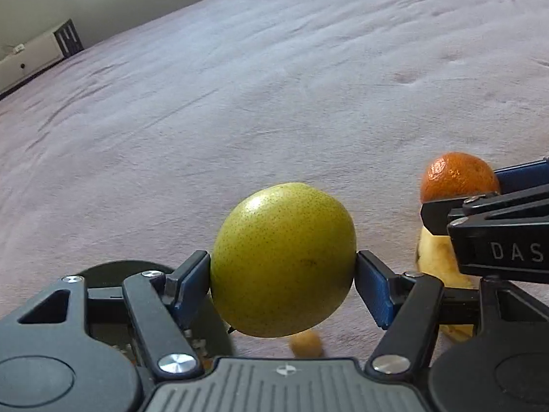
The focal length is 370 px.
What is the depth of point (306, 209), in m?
0.136
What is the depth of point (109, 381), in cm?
5.2
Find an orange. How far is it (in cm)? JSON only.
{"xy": [455, 174], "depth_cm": 17.9}
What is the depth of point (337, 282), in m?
0.132
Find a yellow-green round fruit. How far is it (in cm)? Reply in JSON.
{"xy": [284, 249], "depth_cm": 12.8}
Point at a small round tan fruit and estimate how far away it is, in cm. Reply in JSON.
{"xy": [306, 344], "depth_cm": 24.9}
